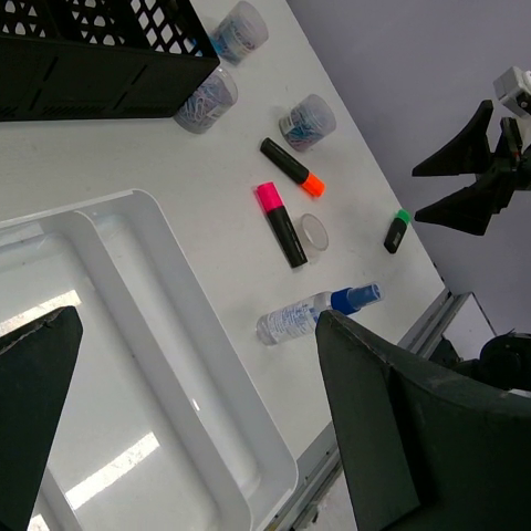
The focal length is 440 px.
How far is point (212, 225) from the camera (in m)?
0.45
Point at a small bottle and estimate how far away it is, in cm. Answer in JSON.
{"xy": [292, 321], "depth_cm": 40.5}
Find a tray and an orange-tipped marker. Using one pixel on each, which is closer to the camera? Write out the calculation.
Tray: at (169, 443), depth ≈ 33.0 cm
Orange-tipped marker: at (292, 168), depth ≈ 56.5 cm
Depths: 33.0 < 56.5
Answer: tray
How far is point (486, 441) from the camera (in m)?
0.06
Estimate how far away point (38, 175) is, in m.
0.35
